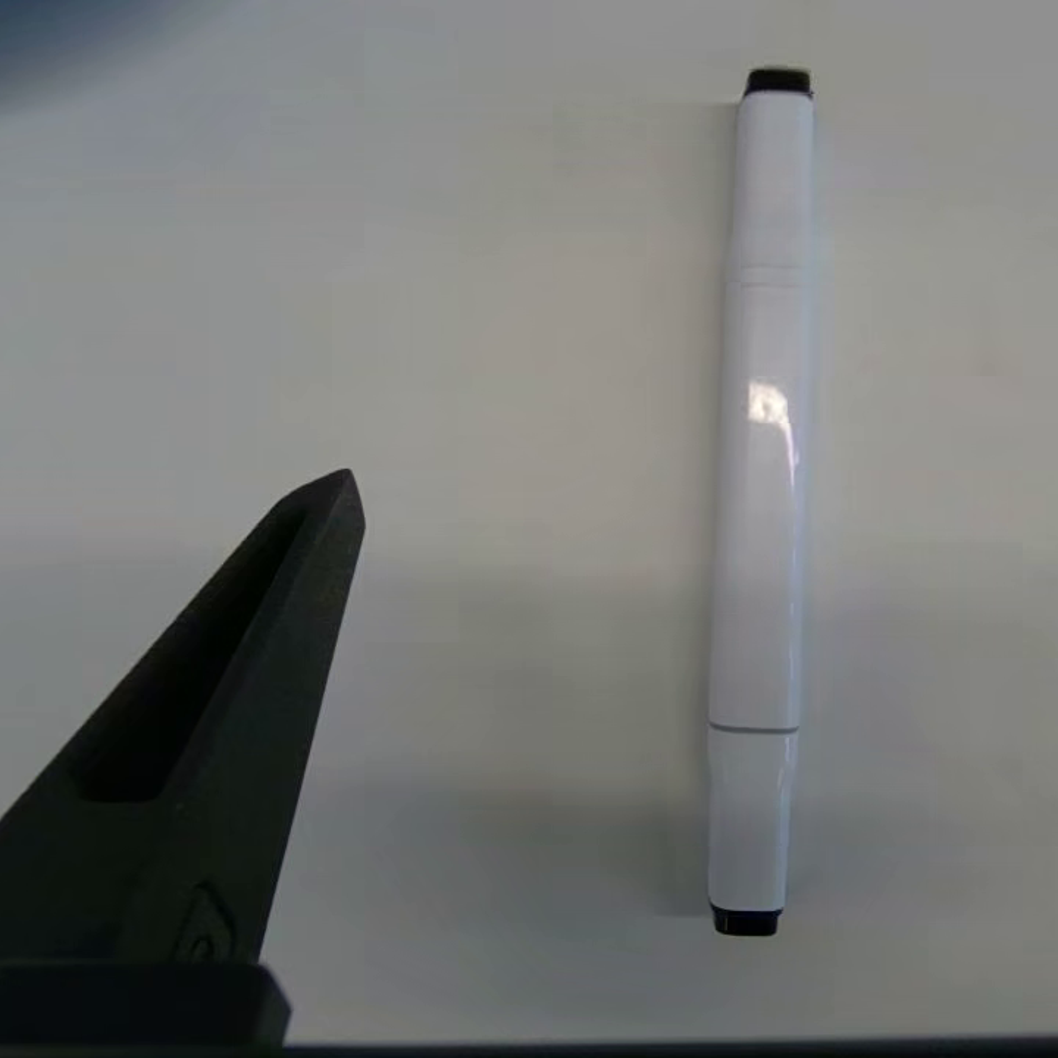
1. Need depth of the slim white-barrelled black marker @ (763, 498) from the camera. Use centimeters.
17.6 centimeters
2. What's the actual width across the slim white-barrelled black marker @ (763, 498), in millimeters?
17 millimeters
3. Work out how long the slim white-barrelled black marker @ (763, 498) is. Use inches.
6.2 inches
